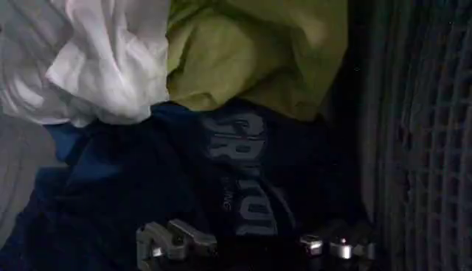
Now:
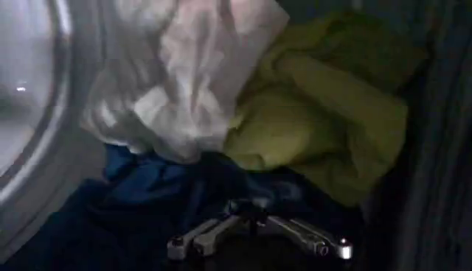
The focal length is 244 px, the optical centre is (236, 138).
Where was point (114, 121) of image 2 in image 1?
[40, 98]
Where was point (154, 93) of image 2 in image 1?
[67, 52]
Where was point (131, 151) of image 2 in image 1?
[77, 125]
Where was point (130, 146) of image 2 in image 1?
[72, 120]
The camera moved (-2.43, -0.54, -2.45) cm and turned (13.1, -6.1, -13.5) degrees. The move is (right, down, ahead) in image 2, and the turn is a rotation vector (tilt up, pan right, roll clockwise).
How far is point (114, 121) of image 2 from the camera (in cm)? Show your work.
Match in image 1: (40, 98)
Lens distortion: small
Without the rotation = (40, 98) rotated by (-13.1, 6.1, 13.5) degrees = (91, 117)
Shift in x = 91 - 114 = -23 px
Pixels from centre = 91 - 236 = -145 px
Depth = (focal length * move right - pixels from centre * move ahead) / shift = (244 * (-2.43) - (-145) * (-2.45)) / (-23) = (-592.92 - 355.25) / (-23) = -948.17 / (-23) = 41.2 cm
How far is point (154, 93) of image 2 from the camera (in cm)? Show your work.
Match in image 1: (67, 52)
Lens distortion: small
Without the rotation = (67, 52) rotated by (-13.1, 6.1, 13.5) degrees = (127, 84)
Shift in x = 127 - 154 = -27 px
Pixels from centre = 127 - 236 = -109 px
Depth = (focal length * move right - pixels from centre * move ahead) / shift = (244 * (-2.43) - (-109) * (-2.45)) / (-27) = (-592.92 - 267.05) / (-27) = -859.97 / (-27) = 31.9 cm
